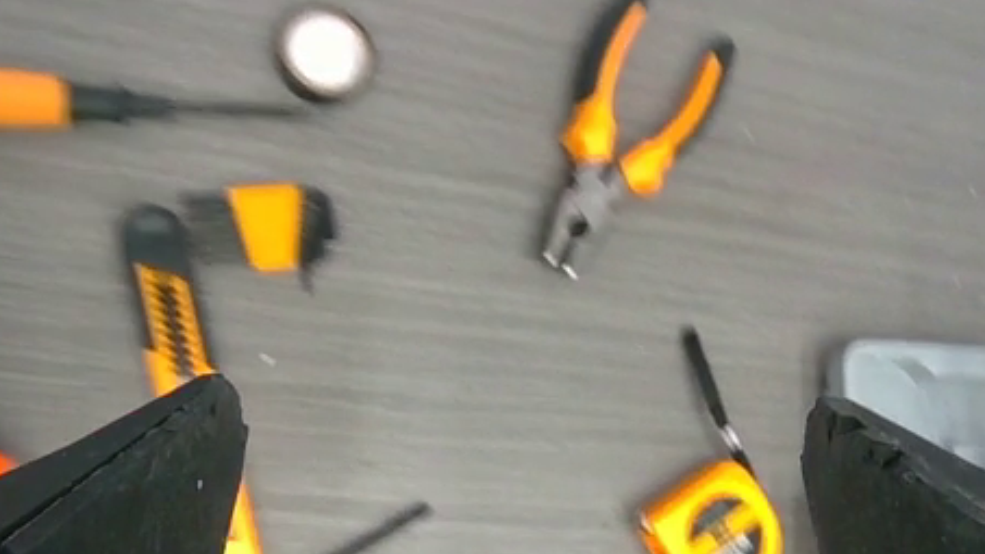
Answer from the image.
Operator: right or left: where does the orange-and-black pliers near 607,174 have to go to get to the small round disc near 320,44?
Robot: left
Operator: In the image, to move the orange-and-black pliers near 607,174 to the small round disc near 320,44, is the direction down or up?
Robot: up
